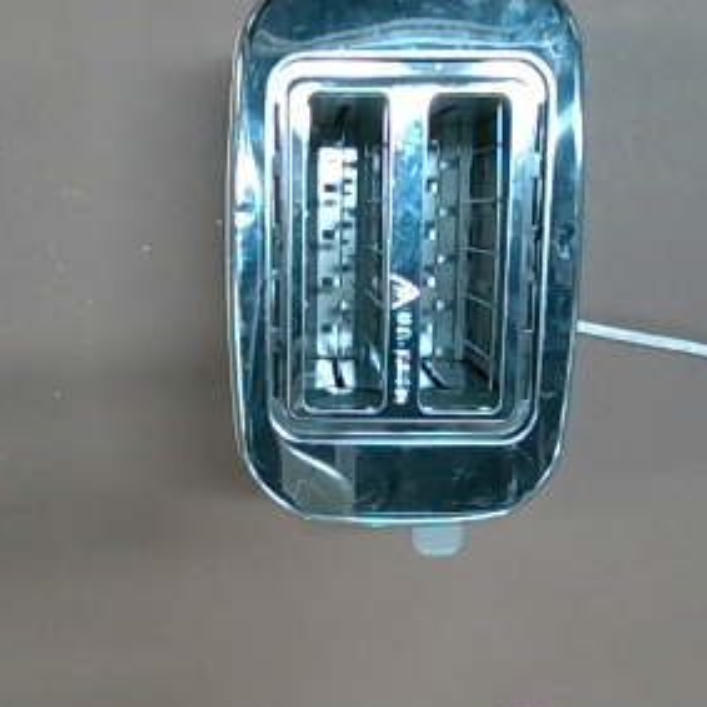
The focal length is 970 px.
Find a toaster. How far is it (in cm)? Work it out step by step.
Position in the image: (403, 233)
Edge pixels: (228, 242), (580, 242)
Span in the image = 580 - 228 = 352 px
Real span ~ 15.4 cm
Distance = focal length * real span / span in the image = 970 * 15.4 / 352 = 42.4 cm
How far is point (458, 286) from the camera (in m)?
0.482
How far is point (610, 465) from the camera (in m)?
0.616
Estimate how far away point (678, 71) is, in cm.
57.5
